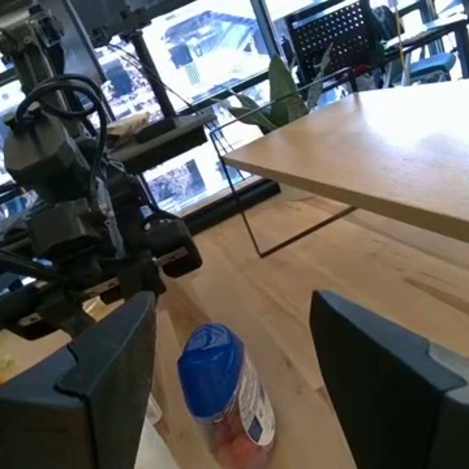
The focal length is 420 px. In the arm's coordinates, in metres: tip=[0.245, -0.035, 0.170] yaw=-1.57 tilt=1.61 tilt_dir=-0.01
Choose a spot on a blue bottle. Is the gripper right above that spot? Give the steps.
Blue bottle: pixel (218, 392)
Spot straight below the gripper: below the picture
Gap right in the picture ≈ -0.045 m
Gap up in the picture ≈ 0.116 m
Picture right, in the arm's axes = (cos(yaw), sin(yaw)) = (cos(-1.57), sin(-1.57)) = (0.001, -1.000)
Picture up, in the arm's axes = (-sin(yaw), cos(yaw)) = (1.000, 0.001)
Move = gap right * picture right + gap up * picture up = -0.045 * (0.001, -1.000) + 0.116 * (1.000, 0.001) = (0.116, 0.045) m
New position = tip + move = (0.245, -0.035) + (0.116, 0.045) = (0.361, 0.010) m
Distance to move = sqrt(0.116^2 + 0.045^2) = 0.124 m
Lined up (within 0.02 m)? 0.124 >= 0.02, so no
